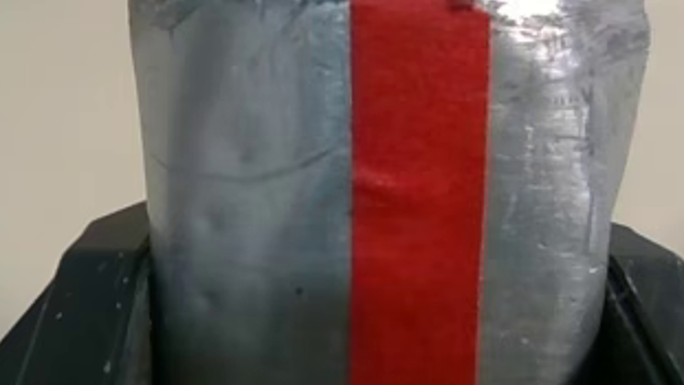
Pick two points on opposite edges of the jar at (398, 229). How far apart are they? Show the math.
True size ~ 3.7 cm
Endpoints: (152, 229), (608, 229)
Size in pixels = 608 - 152 = 456 px
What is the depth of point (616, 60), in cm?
6.6
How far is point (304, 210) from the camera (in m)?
0.064
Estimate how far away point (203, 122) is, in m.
0.067
